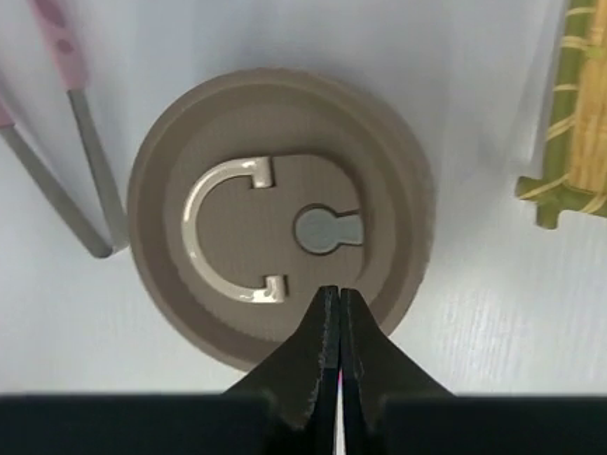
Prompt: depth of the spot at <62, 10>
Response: Estimated at 27.3 centimetres.

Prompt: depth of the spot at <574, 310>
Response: Estimated at 23.4 centimetres.

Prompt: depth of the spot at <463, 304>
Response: Estimated at 24.8 centimetres.

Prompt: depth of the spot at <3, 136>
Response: Estimated at 29.0 centimetres.

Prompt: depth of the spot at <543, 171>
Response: Estimated at 20.2 centimetres.

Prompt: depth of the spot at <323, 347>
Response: Estimated at 10.1 centimetres.

